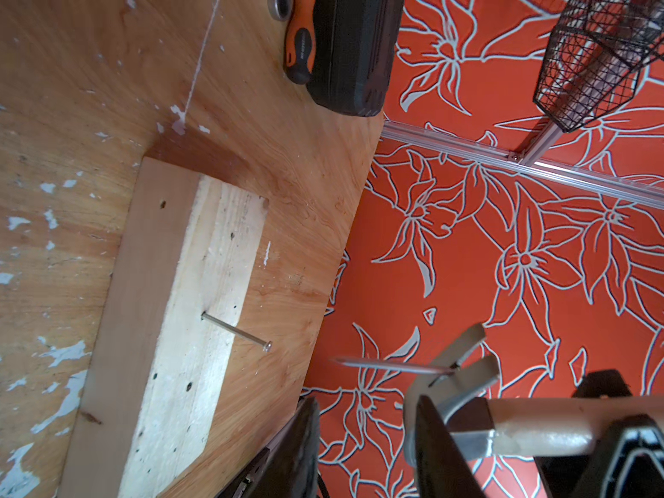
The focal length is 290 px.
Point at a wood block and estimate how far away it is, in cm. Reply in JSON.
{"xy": [189, 243], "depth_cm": 15.9}
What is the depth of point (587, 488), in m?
0.15
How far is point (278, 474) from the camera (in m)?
0.06
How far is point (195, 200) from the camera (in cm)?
15.6
